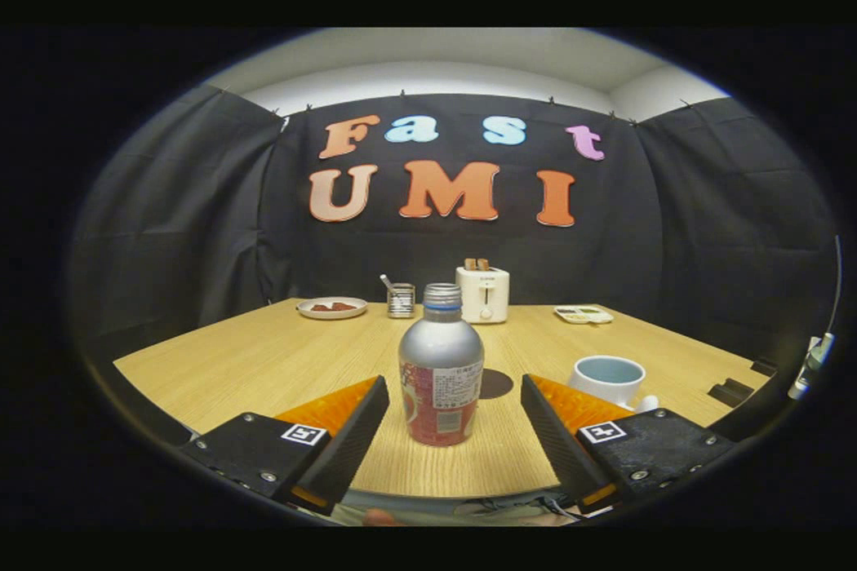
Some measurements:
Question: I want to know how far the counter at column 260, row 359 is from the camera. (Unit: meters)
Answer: ~0.352 m

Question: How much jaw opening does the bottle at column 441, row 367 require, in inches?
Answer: ~2.5 in

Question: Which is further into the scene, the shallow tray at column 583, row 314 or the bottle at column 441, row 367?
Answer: The shallow tray

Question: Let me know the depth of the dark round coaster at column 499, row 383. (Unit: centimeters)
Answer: ~33.9 cm

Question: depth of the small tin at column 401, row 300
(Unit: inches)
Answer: ~26.4 in

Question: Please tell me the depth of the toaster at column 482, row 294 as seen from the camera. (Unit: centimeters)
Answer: ~62.9 cm

